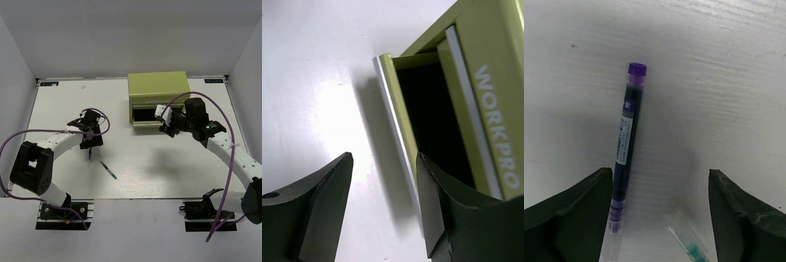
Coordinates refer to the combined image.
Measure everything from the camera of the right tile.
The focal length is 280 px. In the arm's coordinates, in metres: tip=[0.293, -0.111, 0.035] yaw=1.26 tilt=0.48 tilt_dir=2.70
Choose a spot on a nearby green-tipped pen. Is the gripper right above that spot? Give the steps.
Nearby green-tipped pen: pixel (699, 258)
Going straight down, the gripper lands at: (658, 156)
Offset right in the image ≈ 0.029 m
Offset up in the image ≈ -0.082 m
Image right, in the arm's axes = (cos(yaw), sin(yaw)) = (cos(1.26), sin(1.26)) = (0.306, 0.952)
Image up, in the arm's axes = (-sin(yaw), cos(yaw)) = (-0.952, 0.306)
Move = offset right * image right + offset up * image up = 0.029 * (0.306, 0.952) + (-0.082) * (-0.952, 0.306) = (0.087, 0.003) m
New position = tip + move = (0.293, -0.111) + (0.087, 0.003) = (0.380, -0.108) m
Length of the move = sqrt(0.087^2 + 0.003^2) = 0.087 m
Lined up (within 0.02 m)? 0.087 >= 0.02, so no
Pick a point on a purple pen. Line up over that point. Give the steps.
Purple pen: pixel (627, 141)
Going straight down, the gripper lands at: (658, 156)
Offset right in the image ≈ -0.017 m
Offset up in the image ≈ 0.013 m
Image right, in the arm's axes = (cos(yaw), sin(yaw)) = (cos(1.26), sin(1.26)) = (0.306, 0.952)
Image up, in the arm's axes = (-sin(yaw), cos(yaw)) = (-0.952, 0.306)
Move = offset right * image right + offset up * image up = -0.017 * (0.306, 0.952) + 0.013 * (-0.952, 0.306) = (-0.018, -0.012) m
New position = tip + move = (0.293, -0.111) + (-0.018, -0.012) = (0.275, -0.123) m
Length of the move = sqrt((-0.018)^2 + (-0.012)^2) = 0.022 m
Lined up before moving (within 0.02 m)? 0.022 >= 0.02, so no
